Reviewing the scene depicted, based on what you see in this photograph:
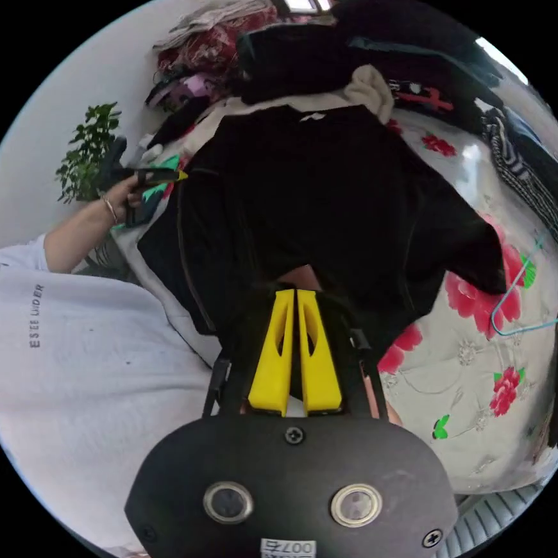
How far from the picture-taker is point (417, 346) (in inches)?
6.28

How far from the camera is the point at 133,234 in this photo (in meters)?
0.428

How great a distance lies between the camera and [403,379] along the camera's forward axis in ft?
0.506

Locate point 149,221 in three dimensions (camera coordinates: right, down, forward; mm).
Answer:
(-346, -161, 408)

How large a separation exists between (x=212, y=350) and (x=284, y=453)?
0.248 m

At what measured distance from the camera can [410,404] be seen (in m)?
0.140

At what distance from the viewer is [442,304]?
16.0cm

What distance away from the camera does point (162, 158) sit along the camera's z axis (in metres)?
0.537

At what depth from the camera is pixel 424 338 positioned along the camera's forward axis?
159 millimetres

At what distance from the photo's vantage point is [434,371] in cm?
14.2

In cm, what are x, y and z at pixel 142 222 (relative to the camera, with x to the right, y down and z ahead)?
(-37.4, -16.1, 40.7)

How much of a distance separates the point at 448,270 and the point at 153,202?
630 mm

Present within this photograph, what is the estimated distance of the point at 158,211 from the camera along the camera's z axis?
0.405 metres

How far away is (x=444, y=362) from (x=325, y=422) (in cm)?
21.1

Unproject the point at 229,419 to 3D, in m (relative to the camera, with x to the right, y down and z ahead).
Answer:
(-0.016, 0.043, 0.044)
